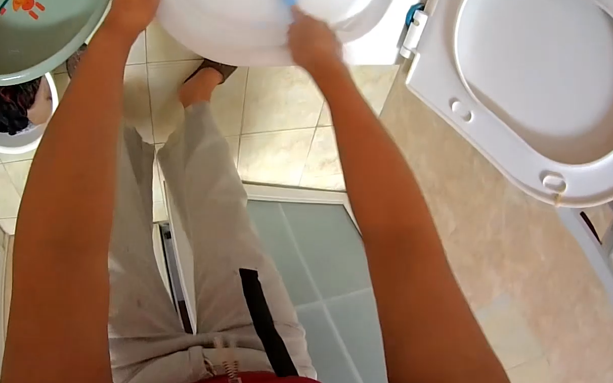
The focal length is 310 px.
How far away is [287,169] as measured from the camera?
131.8 cm

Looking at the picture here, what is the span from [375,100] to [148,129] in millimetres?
879

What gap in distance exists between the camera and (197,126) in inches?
28.32

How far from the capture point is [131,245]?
475mm

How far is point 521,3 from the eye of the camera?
35.9 centimetres

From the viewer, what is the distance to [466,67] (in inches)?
16.81

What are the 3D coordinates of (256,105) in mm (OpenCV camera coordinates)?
(-163, -282, 988)

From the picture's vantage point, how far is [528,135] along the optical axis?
0.42 metres

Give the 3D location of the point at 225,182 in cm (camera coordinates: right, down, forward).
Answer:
(-16.7, -1.8, 63.1)

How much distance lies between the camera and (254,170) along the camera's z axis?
1223 millimetres

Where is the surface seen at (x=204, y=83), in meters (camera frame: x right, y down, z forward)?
(-0.280, -0.290, 0.780)

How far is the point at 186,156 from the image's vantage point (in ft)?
2.24

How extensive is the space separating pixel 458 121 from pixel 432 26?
0.532 feet

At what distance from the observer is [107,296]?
8.07 inches
